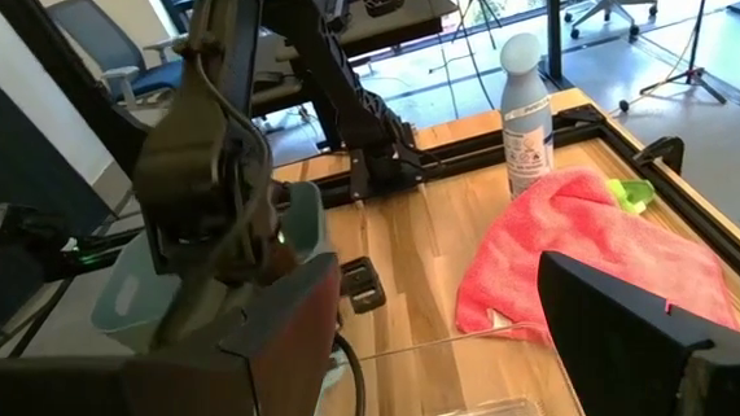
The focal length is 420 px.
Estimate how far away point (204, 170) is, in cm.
26.2
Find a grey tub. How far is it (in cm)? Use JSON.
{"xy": [138, 287], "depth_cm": 52.7}
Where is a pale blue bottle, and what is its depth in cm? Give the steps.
Location: (528, 118)
Edges: (519, 34), (532, 181)
Apparent size = sqrt((532 - 519)**2 + (181 - 34)**2) = 148 px
Actual size ~ 17.8 cm
Depth = focal length * actual size / apparent size = 420 * 17.8 / 148 = 50.5 cm
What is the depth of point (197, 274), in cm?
27.1
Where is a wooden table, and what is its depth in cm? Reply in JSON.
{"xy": [411, 244], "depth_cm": 61.3}
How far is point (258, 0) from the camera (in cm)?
35.8
